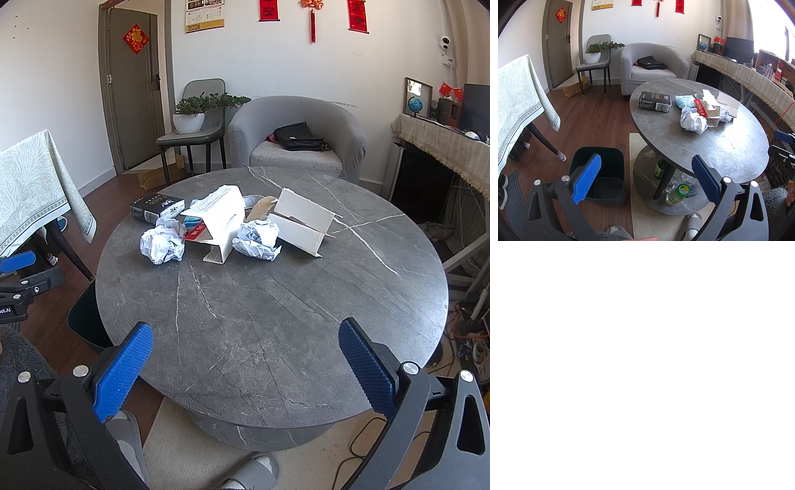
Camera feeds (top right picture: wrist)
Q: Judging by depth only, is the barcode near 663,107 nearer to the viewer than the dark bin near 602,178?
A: yes
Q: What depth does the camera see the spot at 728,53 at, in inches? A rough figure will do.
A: roughly 45 in
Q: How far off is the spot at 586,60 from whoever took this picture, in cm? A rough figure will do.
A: roughly 113 cm
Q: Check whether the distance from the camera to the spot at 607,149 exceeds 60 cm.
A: no
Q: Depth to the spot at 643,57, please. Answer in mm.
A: roughly 1358 mm
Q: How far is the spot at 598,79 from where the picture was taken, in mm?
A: roughly 1620 mm
